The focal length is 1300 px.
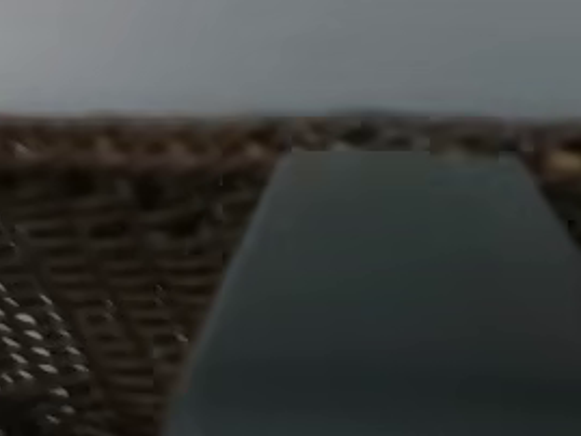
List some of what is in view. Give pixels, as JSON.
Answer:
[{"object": "dark grey bottle", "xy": [417, 413]}]

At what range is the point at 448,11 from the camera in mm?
376

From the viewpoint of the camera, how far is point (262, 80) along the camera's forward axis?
1.397ft

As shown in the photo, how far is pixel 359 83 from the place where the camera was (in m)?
0.411

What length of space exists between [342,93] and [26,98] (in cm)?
12.1

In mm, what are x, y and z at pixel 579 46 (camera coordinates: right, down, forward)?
(82, -49, 367)

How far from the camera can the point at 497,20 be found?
0.371 meters

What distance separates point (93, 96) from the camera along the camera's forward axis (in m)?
0.457

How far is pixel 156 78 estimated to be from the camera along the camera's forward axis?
1.449 feet

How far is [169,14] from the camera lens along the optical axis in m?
0.416

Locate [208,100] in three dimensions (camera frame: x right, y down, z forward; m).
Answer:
(-0.028, -0.040, 0.441)

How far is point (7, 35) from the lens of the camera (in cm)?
44.5
